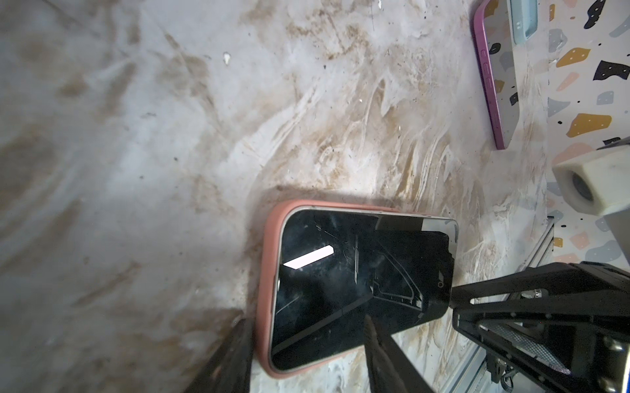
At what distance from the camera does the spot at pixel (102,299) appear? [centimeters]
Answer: 7.0 cm.
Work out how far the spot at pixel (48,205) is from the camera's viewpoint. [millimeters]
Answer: 62 mm.
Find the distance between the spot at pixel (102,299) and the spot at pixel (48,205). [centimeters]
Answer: 3.0 cm.
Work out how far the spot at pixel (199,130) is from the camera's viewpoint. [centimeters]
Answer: 8.3 cm.
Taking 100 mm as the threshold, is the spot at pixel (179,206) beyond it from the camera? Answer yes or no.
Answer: No.
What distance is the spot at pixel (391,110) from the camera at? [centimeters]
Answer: 14.8 cm.
